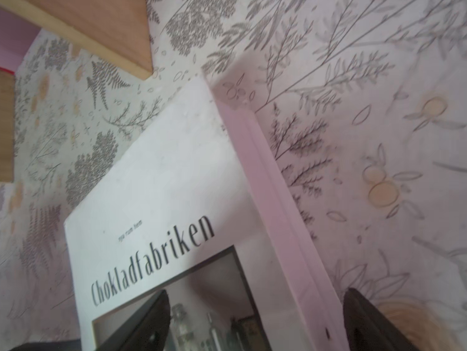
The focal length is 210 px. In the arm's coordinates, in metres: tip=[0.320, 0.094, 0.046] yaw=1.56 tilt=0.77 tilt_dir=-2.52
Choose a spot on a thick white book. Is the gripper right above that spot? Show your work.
Thick white book: pixel (188, 222)
Spot straight below the gripper: (254, 302)
Gap right in the image ≈ -0.035 m
Gap up in the image ≈ 0.034 m
Image right, in the arm's axes = (cos(yaw), sin(yaw)) = (cos(1.56), sin(1.56)) = (0.011, 1.000)
Image up, in the arm's axes = (-sin(yaw), cos(yaw)) = (-1.000, 0.011)
Move = gap right · image right + gap up · image up = -0.035 · (0.011, 1.000) + 0.034 · (-1.000, 0.011) = (-0.034, -0.035) m
Goal = tip + move = (0.320, 0.094) + (-0.034, -0.035) = (0.286, 0.059) m
Distance to move = √((-0.034)² + (-0.035)²) = 0.049 m
Lined up (within 0.02 m)? 0.049 ≥ 0.02, so no
